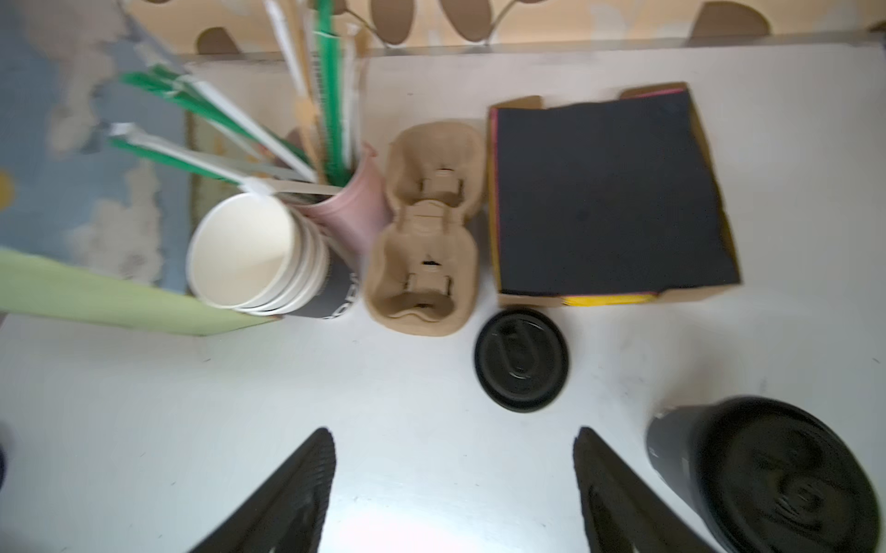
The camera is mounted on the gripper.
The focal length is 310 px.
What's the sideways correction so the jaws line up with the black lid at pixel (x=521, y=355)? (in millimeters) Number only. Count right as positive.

66

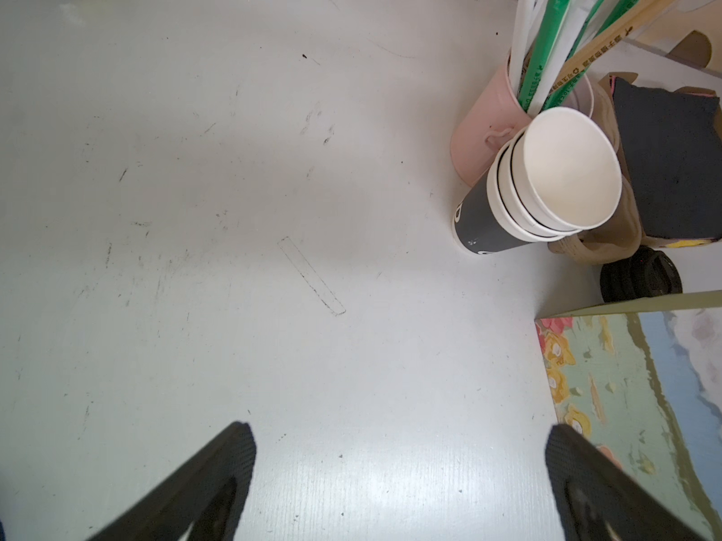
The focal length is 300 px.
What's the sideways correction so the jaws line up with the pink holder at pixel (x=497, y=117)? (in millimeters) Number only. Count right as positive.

88

